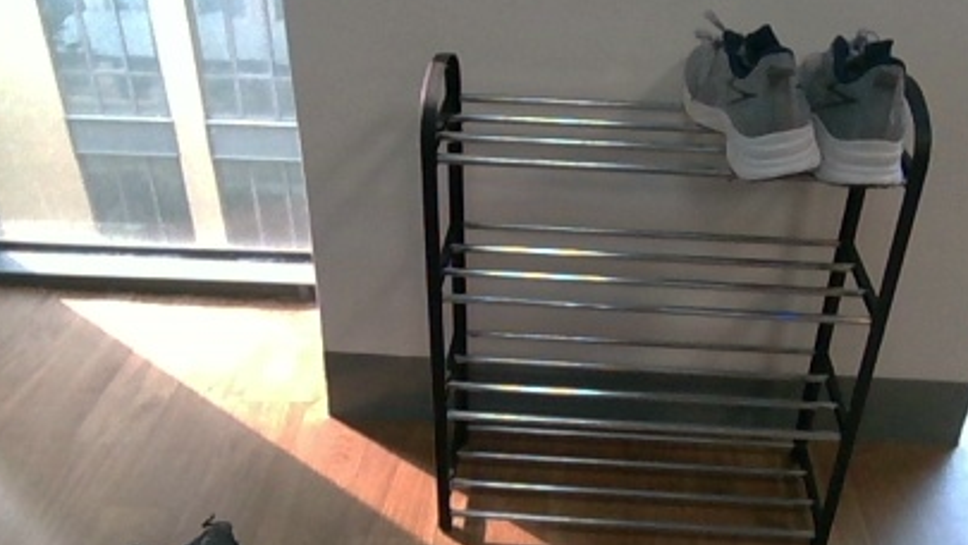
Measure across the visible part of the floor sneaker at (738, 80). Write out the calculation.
Real size ≈ 15.0 cm
Opposite edges: (723, 26), (767, 177)
Size in pixels = sqrt((767 - 723)^2 + (177 - 26)^2) = 157 px
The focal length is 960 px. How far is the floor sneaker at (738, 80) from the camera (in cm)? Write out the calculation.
Distance = focal length * real size / size in pixels = 960 * 15.0 / 157 = 91.7 cm
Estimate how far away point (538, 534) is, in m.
1.10
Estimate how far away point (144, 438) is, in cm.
125.7
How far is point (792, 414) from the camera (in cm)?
128.4
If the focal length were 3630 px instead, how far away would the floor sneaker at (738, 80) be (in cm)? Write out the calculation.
Distance = focal length * real size / size in pixels = 3630 * 15.0 / 157 = 346.8 cm
